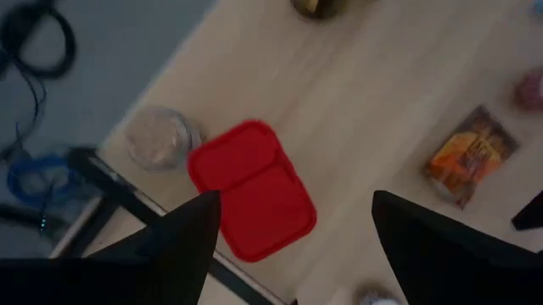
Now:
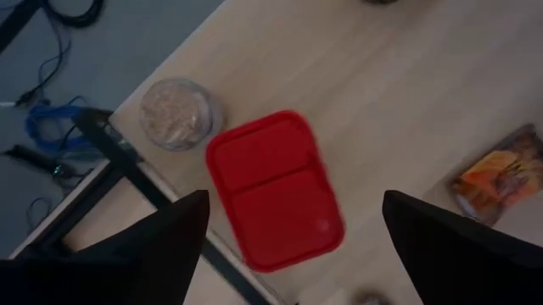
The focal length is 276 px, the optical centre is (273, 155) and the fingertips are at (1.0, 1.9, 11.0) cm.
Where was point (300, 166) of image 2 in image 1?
[270, 163]
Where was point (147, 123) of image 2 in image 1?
[133, 150]
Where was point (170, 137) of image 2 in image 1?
[155, 159]
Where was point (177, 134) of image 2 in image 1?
[161, 155]
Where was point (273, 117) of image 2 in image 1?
[241, 126]
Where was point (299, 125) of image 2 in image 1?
[265, 131]
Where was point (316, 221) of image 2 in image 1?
[289, 209]
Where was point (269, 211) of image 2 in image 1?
[248, 206]
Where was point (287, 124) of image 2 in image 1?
[254, 130]
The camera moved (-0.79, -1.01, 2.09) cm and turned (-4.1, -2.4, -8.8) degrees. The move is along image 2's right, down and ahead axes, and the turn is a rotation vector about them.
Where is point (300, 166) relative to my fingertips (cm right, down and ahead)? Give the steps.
Same point in image 1: (270, 163)
Lens distortion: small
Corrected for the turn = (270, 163) rotated by (4.1, 2.4, 8.8) degrees = (282, 144)
Parallax in y = 144 − 166 = -22 px
Pixels from centre = 144 − 155 = -11 px
Depth = (focal length × move down − pixels from centre × move ahead) / parallax = (276 × (-1.01) − (-11) × 2.09) / (-22) = (-278.76 − (-22.99)) / (-22) = -255.77 / (-22) = 11.6 cm
Right of the camera = (x − centre x) × depth / focal length = (300 − 273) × 11.6 / 276 = 1.1 cm
Down from the camera = (y − centre y) × depth / focal length = (166 − 155) × 11.6 / 276 = 0.5 cm
From the fingertips = (right, down, depth) − fingertips = (1.1, 0.5, 11.6) − (1.0, 1.9, 11.0) = (0.1, -1.4, 0.6) cm
Is that point where the fingertips would close? maybe
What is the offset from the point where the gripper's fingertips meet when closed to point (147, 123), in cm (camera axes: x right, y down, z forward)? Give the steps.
Same point in image 1: (133, 150)
Lens distortion: small
Corrected for the turn = (133, 150) rotated by (4.1, 2.4, 8.8) degrees = (150, 110)
Parallax in y = 110 − 123 = -13 px
Pixels from centre = 110 − 155 = -45 px
Depth = (focal length × move down − pixels from centre × move ahead) / parallax = (276 × (-1.01) − (-45) × 2.09) / (-13) = (-278.76 − (-94.05)) / (-13) = -184.71 / (-13) = 14.2 cm
Right of the camera = (x − centre x) × depth / focal length = (147 − 273) × 14.2 / 276 = -6.5 cm
Down from the camera = (y − centre y) × depth / focal length = (123 − 155) × 14.2 / 276 = -1.6 cm
From the fingertips = (right, down, depth) − fingertips = (-6.5, -1.6, 14.2) − (1.0, 1.9, 11.0) = (-7.5, -3.5, 3.2) cm
Is that point where the fingertips would close? no
